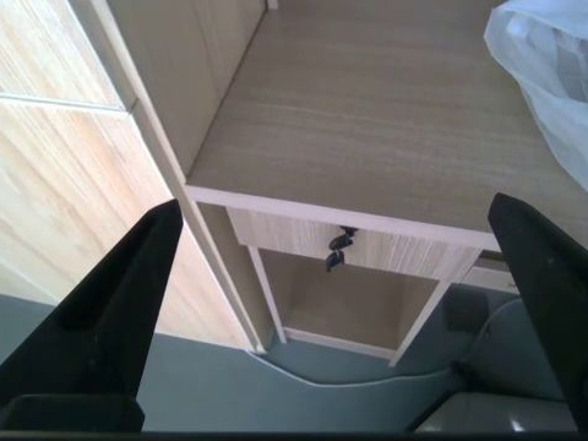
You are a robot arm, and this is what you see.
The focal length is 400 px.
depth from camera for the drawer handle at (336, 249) ~416 mm
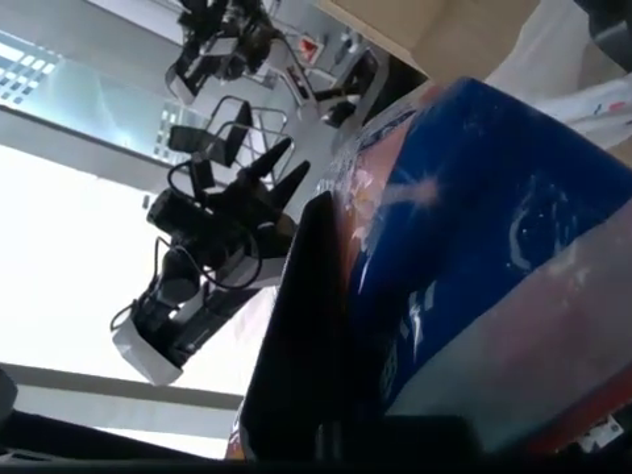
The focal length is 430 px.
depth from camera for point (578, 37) ~504 mm
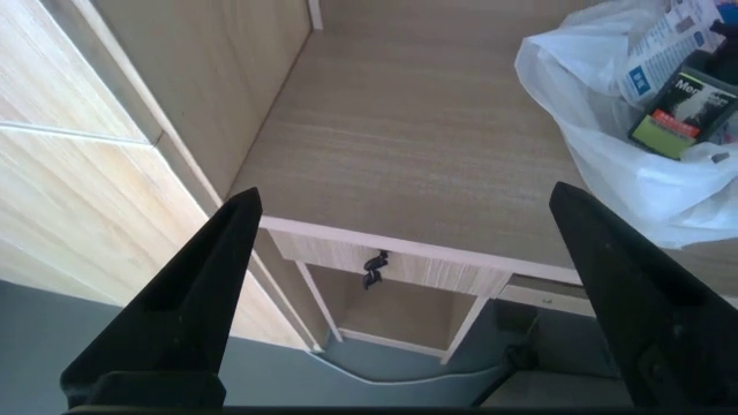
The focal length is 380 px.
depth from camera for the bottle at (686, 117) ~356 mm
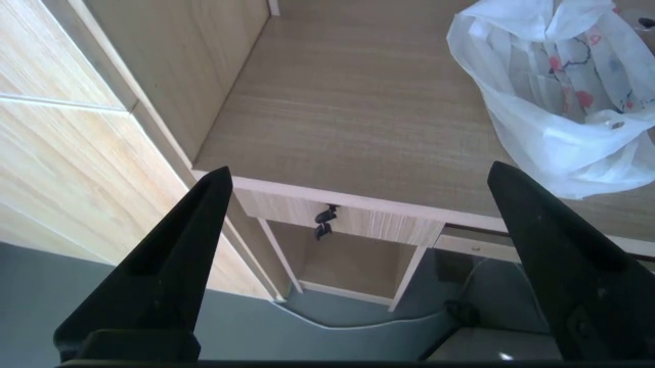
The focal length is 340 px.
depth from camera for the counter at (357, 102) ~437 mm
